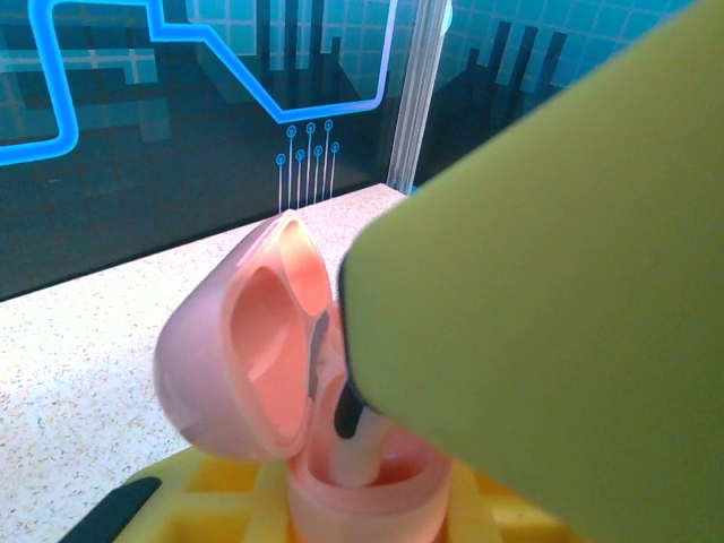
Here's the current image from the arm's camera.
Camera-to-point 119,464 range?
=> 0.336 metres
Camera-to-point 235,509 range?
=> 0.063 metres
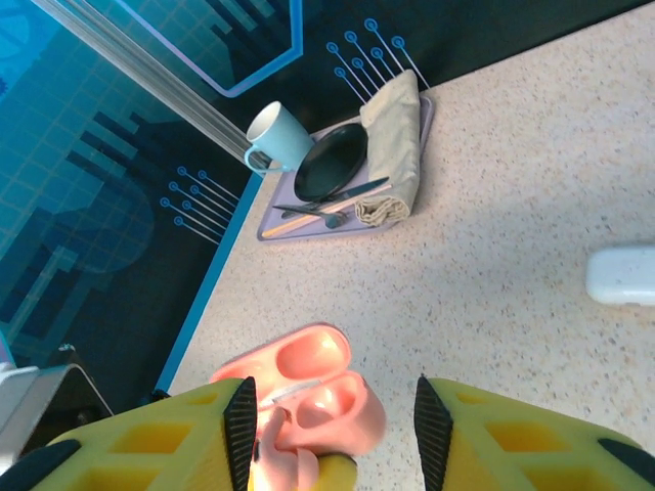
Camera-to-point 58,377 range?
=> 0.134 metres
Camera-to-point 621,214 range?
=> 0.323 metres
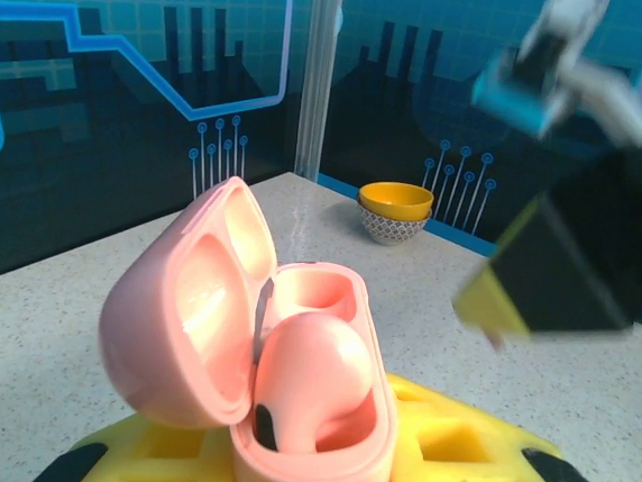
Camera-to-point 338,296 range?
=> 0.095 metres
Camera-to-point 128,139 range?
=> 0.589 metres
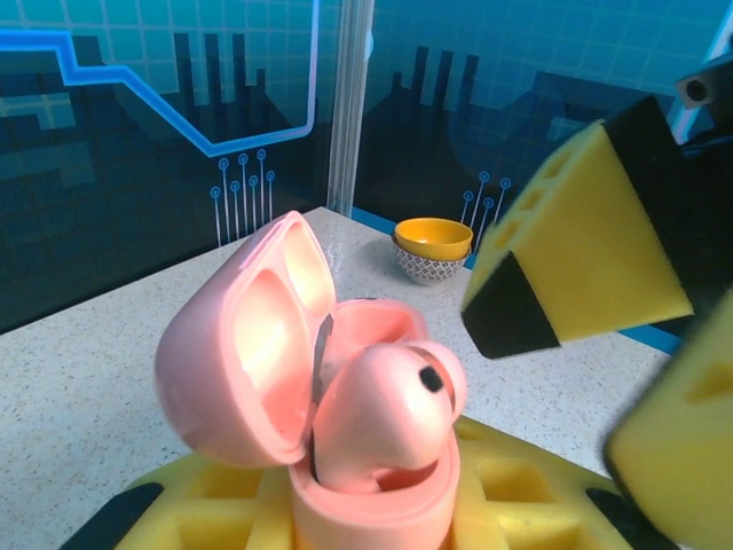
Camera-to-point 414,289 range?
=> 0.648 metres
Camera-to-point 199,277 range?
=> 0.617 metres
